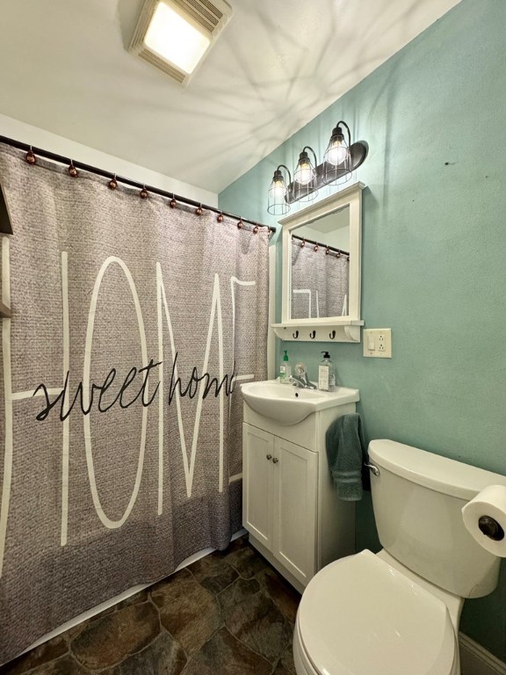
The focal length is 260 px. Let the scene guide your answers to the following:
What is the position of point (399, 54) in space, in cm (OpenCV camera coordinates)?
(62, -121, 113)

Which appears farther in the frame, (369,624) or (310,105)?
(310,105)

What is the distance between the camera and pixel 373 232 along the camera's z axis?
1.22m

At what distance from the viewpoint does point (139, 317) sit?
1.31 m

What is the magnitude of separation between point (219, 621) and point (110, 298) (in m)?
1.51

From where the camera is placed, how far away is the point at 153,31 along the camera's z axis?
3.38 feet

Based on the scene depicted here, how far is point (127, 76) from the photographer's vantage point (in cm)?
123

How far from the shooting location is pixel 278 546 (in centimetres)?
130

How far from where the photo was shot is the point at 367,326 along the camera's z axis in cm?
125

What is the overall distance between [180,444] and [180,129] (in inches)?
71.1

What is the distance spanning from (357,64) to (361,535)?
2.18 meters

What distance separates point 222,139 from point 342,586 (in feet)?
7.24

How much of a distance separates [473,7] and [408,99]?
0.27 m

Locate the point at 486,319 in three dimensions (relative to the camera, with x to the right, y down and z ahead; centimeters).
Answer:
(80, -6, 91)

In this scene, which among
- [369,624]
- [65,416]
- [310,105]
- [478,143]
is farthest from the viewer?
[310,105]

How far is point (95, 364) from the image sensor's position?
1.20m

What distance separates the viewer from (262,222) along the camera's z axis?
1841 millimetres

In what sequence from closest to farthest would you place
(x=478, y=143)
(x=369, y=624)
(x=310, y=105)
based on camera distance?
1. (x=369, y=624)
2. (x=478, y=143)
3. (x=310, y=105)

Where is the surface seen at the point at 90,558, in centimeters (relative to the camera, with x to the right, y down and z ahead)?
(-73, 99, 118)

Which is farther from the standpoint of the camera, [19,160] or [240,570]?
[240,570]

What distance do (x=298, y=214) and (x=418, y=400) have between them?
1.14 meters

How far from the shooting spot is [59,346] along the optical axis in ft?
3.69

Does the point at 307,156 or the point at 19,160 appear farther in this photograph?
the point at 307,156
